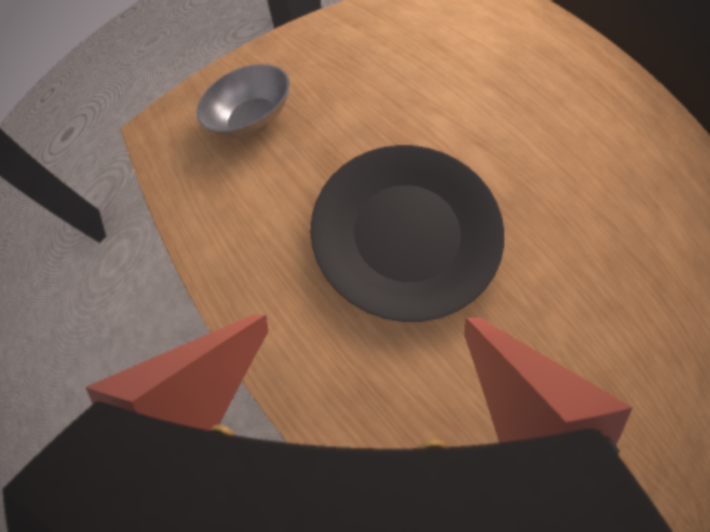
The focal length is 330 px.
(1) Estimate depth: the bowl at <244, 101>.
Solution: 39.8 centimeters
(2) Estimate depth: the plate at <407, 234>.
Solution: 32.0 centimeters
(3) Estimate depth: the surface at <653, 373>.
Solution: 25.2 centimeters
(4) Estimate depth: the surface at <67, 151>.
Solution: 161.2 centimeters
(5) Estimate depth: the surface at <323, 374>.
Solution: 28.7 centimeters
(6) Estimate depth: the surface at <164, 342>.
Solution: 115.7 centimeters
